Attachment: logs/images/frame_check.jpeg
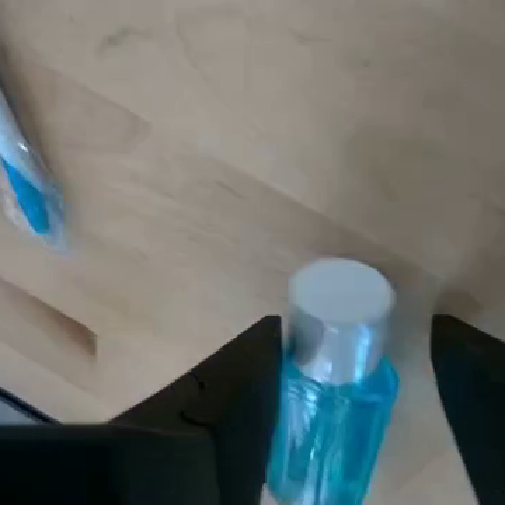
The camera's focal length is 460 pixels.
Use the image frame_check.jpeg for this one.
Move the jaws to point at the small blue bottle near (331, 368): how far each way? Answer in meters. Move 0.006 m left and 0.003 m down to align with the small blue bottle near (331, 368).
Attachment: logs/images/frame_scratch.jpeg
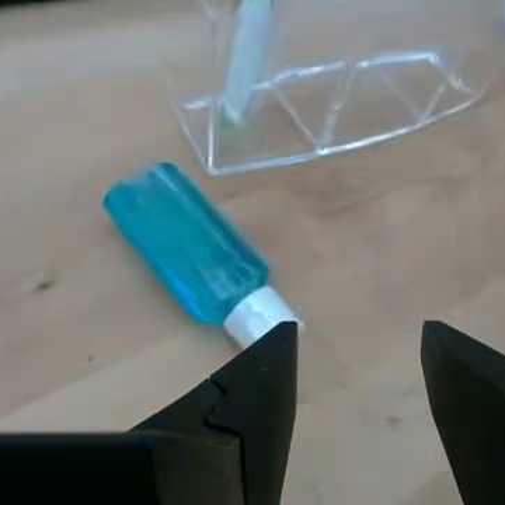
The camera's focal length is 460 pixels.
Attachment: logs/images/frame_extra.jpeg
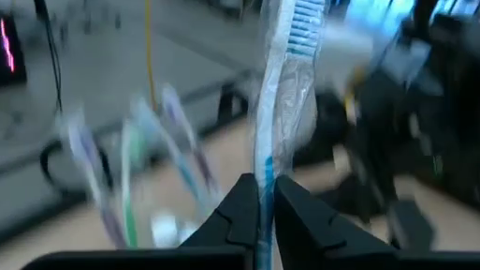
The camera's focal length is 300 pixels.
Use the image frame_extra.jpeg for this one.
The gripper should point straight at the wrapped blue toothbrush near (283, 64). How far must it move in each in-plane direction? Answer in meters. You'd go 0.007 m right and 0.040 m up.
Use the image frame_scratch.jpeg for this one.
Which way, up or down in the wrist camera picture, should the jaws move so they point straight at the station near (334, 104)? Go up to aim at the station near (334, 104).
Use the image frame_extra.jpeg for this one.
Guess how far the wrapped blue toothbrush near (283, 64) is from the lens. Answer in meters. It's about 0.114 m away.
